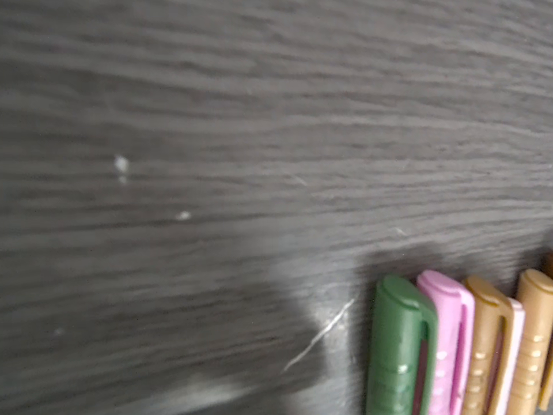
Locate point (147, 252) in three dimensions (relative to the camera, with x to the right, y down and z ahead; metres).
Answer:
(-0.023, 0.008, 0.076)

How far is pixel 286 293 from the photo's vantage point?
0.292 feet

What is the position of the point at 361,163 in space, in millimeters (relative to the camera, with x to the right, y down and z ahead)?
(20, -9, 87)

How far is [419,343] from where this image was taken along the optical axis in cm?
9.3

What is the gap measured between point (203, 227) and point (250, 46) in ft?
0.106

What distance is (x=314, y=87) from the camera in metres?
0.079

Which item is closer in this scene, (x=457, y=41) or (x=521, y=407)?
(x=457, y=41)

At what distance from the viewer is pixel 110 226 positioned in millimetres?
73

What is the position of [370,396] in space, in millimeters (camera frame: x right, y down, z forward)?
(26, 49, 101)

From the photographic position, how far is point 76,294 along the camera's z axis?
74mm

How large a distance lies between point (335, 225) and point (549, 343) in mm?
99

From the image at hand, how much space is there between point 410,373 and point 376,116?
0.062 meters

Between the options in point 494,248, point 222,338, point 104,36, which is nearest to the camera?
point 104,36

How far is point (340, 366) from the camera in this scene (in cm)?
10.2

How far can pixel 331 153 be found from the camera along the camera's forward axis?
0.275 feet

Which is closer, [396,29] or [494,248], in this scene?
[396,29]

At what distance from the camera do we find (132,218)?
0.074 metres

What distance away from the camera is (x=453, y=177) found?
0.098m

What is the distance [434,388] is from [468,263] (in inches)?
1.43

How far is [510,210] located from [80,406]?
0.391 feet

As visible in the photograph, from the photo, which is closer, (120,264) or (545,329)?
(120,264)

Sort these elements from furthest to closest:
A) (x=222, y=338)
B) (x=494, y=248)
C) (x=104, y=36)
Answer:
(x=494, y=248), (x=222, y=338), (x=104, y=36)
